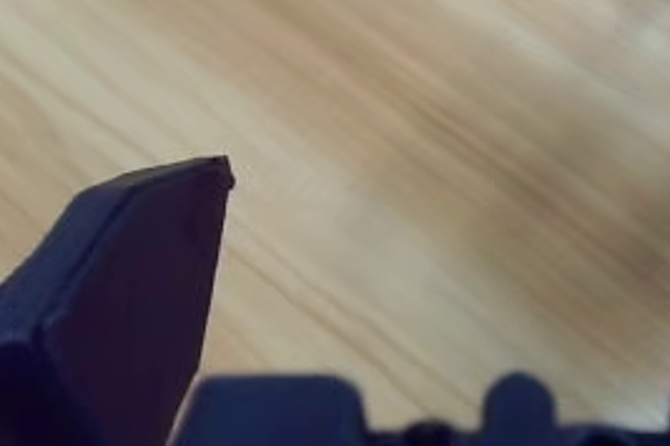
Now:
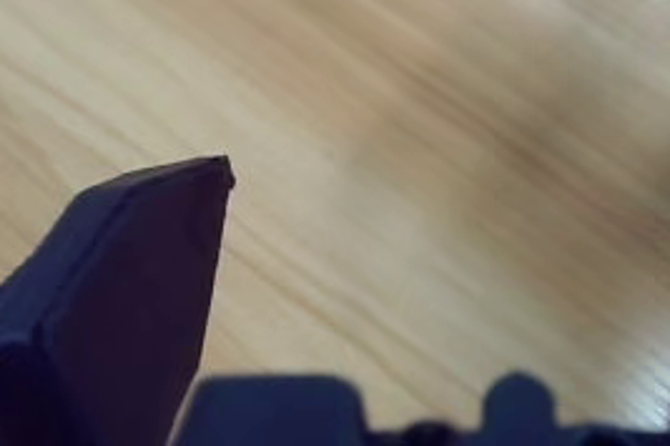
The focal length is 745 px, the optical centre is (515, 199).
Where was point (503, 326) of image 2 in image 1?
[506, 348]
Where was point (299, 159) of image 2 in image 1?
[324, 189]
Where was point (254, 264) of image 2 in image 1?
[279, 284]
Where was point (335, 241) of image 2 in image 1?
[353, 265]
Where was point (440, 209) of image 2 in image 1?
[451, 237]
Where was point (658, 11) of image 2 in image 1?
[651, 67]
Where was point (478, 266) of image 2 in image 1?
[483, 290]
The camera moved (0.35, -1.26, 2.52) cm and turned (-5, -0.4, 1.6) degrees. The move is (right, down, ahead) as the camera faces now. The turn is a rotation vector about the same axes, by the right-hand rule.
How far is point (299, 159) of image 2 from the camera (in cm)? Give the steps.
Same point in image 1: (324, 189)
Lens distortion: small
With the camera's turn undone = (324, 189) rotated by (5, 0.4, -1.6) degrees = (328, 129)
Shift in y = 129 - 159 = -30 px
Pixels from centre = 129 - 199 = -70 px
Depth = (focal length * move down - pixels from centre * move ahead) / shift = (745 * (-1.26) - (-70) * 2.52) / (-30) = (-938.7 - (-176.4)) / (-30) = -762.3 / (-30) = 25.4 cm
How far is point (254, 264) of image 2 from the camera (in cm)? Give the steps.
Same point in image 1: (279, 284)
Lens distortion: small
With the camera's turn undone = (279, 284) rotated by (5, 0.4, -1.6) degrees = (288, 225)
Shift in y = 225 - 264 = -39 px
Pixels from centre = 225 - 199 = 26 px
Depth = (focal length * move down - pixels from centre * move ahead) / shift = (745 * (-1.26) - 26 * 2.52) / (-39) = (-938.7 - 65.52) / (-39) = -1004.22 / (-39) = 25.7 cm
